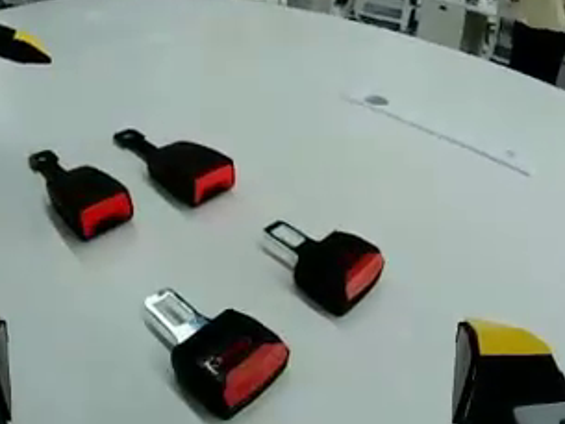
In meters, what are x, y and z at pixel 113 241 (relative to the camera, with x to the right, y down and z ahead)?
(-0.131, 0.026, 0.288)

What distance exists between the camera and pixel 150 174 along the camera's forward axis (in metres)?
0.352

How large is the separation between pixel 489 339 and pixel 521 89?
1085 millimetres

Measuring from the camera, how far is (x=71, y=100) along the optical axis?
507 millimetres

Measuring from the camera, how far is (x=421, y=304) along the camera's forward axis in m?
0.277

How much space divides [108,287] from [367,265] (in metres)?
0.179

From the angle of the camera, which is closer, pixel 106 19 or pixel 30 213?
pixel 30 213

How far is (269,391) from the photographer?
20.9 centimetres

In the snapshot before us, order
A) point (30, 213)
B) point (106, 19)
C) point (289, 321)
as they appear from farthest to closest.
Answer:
1. point (106, 19)
2. point (30, 213)
3. point (289, 321)

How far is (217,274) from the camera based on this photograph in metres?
0.278

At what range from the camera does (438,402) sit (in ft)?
0.689

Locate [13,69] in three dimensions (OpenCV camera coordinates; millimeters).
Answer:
(-540, -282, 623)

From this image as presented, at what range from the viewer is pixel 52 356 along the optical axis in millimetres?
197

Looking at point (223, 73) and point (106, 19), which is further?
point (106, 19)

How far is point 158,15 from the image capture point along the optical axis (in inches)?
39.77

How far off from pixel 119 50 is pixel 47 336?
70.1 centimetres

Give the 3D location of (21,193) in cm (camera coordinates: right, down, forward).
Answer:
(-24.6, -1.2, 31.5)

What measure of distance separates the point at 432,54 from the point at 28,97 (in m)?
1.042

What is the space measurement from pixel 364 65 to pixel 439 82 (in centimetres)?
17.5

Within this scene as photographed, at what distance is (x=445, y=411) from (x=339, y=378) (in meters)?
0.072

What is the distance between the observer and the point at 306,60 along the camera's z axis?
77.8 centimetres

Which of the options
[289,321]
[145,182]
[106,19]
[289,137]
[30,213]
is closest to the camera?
[289,321]

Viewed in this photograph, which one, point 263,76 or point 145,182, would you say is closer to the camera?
point 145,182
